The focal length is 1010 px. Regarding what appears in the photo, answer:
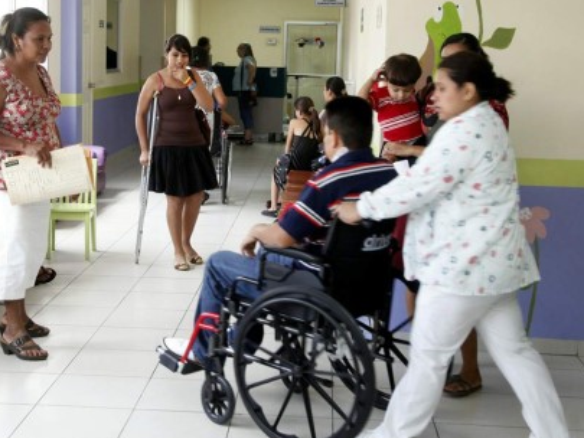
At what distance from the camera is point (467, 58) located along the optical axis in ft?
10.9

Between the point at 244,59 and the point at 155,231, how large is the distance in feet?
25.8

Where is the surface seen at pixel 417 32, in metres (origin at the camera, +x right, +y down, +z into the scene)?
(0.58, -0.87, 4.76)

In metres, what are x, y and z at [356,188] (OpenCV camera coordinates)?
(0.22, -0.11, 3.45)

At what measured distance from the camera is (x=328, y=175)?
344 cm

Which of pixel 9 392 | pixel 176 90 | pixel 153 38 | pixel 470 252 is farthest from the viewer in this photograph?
pixel 153 38

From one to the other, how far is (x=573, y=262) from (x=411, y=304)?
982 millimetres

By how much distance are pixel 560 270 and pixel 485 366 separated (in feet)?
2.00

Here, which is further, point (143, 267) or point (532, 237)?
point (143, 267)

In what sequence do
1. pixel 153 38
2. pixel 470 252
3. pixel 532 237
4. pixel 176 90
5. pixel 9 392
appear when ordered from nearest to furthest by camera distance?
1. pixel 470 252
2. pixel 9 392
3. pixel 532 237
4. pixel 176 90
5. pixel 153 38

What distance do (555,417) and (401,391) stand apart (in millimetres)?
529

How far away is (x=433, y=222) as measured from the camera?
10.9ft

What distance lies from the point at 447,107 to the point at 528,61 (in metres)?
1.52

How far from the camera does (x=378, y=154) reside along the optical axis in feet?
17.3

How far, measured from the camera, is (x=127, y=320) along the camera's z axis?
5.20 meters

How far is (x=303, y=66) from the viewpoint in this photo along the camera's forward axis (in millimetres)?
19854

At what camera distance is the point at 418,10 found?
475cm

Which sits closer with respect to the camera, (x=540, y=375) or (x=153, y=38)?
(x=540, y=375)

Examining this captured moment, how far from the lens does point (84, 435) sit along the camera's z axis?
3597 millimetres

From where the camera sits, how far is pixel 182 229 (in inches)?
259

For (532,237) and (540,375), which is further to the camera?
(532,237)

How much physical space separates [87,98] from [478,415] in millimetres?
8434

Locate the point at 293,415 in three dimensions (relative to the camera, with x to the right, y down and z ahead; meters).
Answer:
(0.01, 0.75, 3.88)
